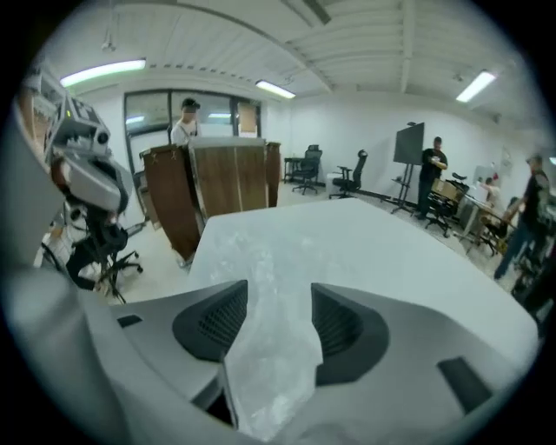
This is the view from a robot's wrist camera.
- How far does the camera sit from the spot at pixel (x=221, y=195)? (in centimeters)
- The spot at pixel (x=221, y=195) lies at roughly 103.2 cm from the camera.
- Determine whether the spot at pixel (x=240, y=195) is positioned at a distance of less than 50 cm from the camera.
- nope
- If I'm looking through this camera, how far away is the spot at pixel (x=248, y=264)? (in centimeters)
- The spot at pixel (x=248, y=264) is at a depth of 23.1 cm.
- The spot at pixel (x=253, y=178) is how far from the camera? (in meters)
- Looking through the camera, the spot at pixel (x=253, y=178) is about 1.234 m away.
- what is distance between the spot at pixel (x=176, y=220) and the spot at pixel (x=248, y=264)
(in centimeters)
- The 3D distance between the spot at pixel (x=176, y=220) and the spot at pixel (x=248, y=264) comes to 102.6 cm.
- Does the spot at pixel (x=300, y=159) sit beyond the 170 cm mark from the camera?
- yep
